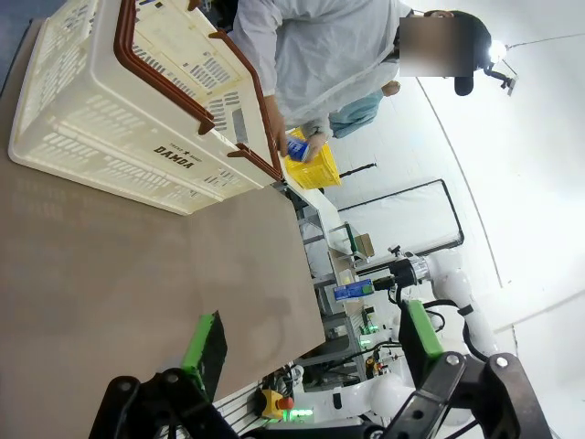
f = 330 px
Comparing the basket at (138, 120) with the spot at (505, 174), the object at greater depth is the spot at (505, 174).
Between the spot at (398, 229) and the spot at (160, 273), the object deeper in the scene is the spot at (398, 229).
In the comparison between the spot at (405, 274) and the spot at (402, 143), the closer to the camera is the spot at (405, 274).
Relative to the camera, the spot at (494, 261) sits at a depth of 365 cm.
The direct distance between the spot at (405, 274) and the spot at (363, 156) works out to 367 cm.
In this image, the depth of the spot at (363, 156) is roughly 447 cm.
